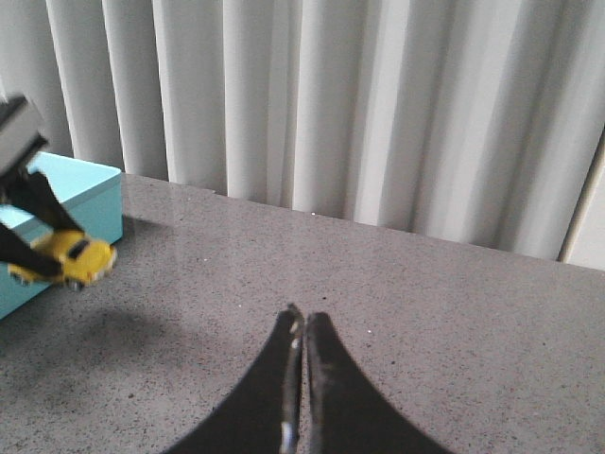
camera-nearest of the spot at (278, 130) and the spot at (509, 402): the spot at (509, 402)
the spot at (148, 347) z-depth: 48.6 cm
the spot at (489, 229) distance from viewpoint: 72.0 cm
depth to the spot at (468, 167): 67.4 cm
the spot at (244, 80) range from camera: 71.6 cm
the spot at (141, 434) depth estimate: 39.7 cm
